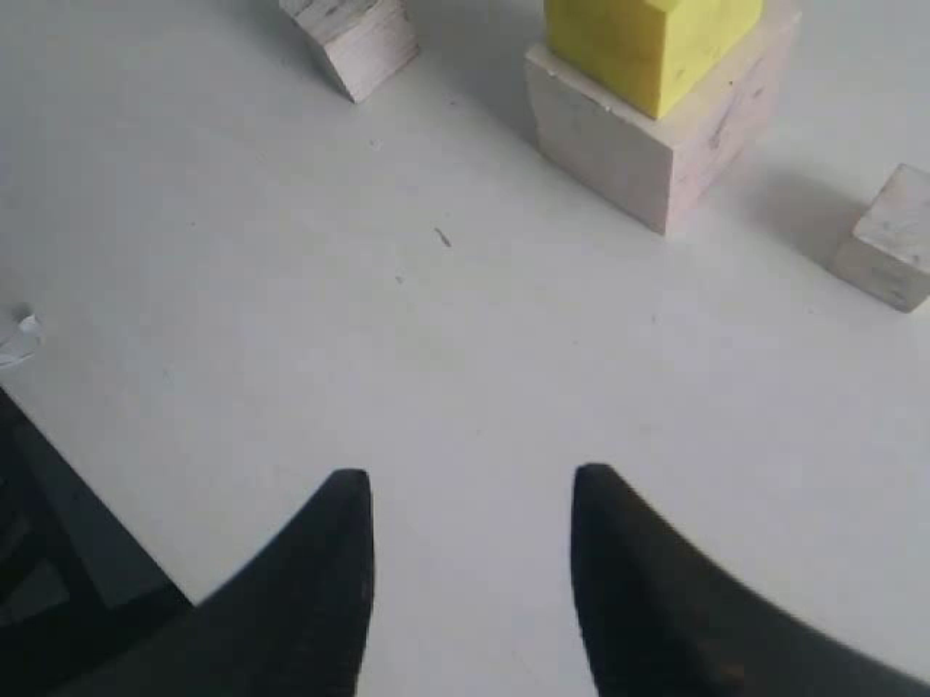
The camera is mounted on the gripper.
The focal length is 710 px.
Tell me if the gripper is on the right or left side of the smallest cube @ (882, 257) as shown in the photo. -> left
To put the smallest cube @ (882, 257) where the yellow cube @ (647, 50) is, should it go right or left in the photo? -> left
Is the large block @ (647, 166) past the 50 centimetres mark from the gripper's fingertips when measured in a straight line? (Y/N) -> N
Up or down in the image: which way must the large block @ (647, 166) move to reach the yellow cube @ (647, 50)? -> up
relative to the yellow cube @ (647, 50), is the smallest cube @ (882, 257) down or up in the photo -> down
